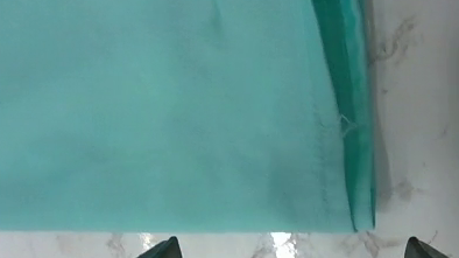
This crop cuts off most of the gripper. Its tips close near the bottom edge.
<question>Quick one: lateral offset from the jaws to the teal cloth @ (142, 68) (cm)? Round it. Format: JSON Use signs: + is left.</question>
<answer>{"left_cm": 7}</answer>
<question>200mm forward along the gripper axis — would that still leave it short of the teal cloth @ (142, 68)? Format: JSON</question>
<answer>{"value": false}</answer>
